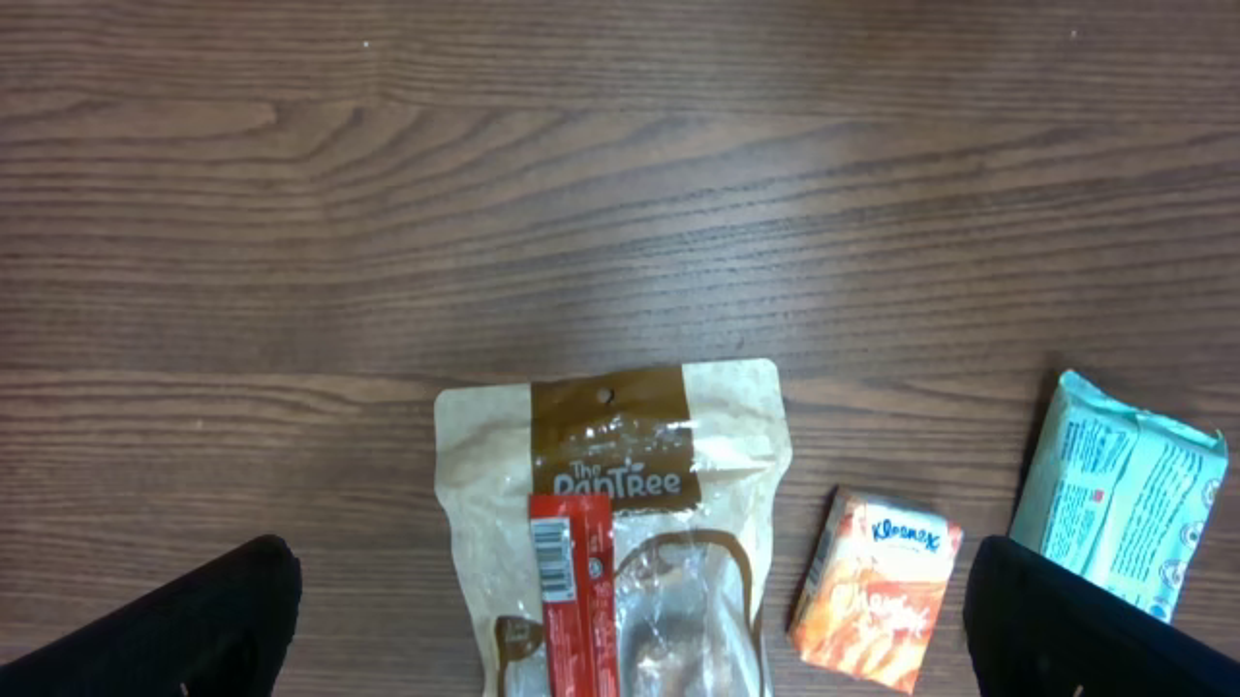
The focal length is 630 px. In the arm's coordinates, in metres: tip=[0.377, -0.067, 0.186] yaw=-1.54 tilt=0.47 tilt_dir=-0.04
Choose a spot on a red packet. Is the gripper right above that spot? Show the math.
Red packet: at (570, 519)
Going straight down, the gripper lands at: (605, 434)
Gap right in the picture ≈ -0.013 m
Gap up in the picture ≈ -0.033 m
Picture right, in the arm's axes = (cos(yaw), sin(yaw)) = (cos(-1.54), sin(-1.54)) = (0.031, -1.000)
Picture up, in the arm's axes = (-sin(yaw), cos(yaw)) = (1.000, 0.031)
Move = gap right × picture right + gap up × picture up = -0.013 × (0.031, -1.000) + (-0.033) × (1.000, 0.031) = (-0.033, 0.012) m
Goal = tip + move = (0.377, -0.067) + (-0.033, 0.012) = (0.344, -0.055) m
Length of the move = √((-0.033)² + 0.012²) = 0.035 m
Lined up (within 0.02 m)? 0.035 ≥ 0.02, so no
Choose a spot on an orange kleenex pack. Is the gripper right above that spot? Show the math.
Orange kleenex pack: at (888, 545)
Going straight down, the gripper lands at: (605, 434)
Gap right in the picture ≈ 0.120 m
Gap up in the picture ≈ -0.045 m
Picture right, in the arm's axes = (cos(yaw), sin(yaw)) = (cos(-1.54), sin(-1.54)) = (0.031, -1.000)
Picture up, in the arm's axes = (-sin(yaw), cos(yaw)) = (1.000, 0.031)
Move = gap right × picture right + gap up × picture up = 0.120 × (0.031, -1.000) + (-0.045) × (1.000, 0.031) = (-0.041, -0.121) m
Goal = tip + move = (0.377, -0.067) + (-0.041, -0.121) = (0.336, -0.188) m
Length of the move = √((-0.041)² + (-0.121)²) = 0.128 m
Lined up (within 0.02 m)? 0.128 ≥ 0.02, so no
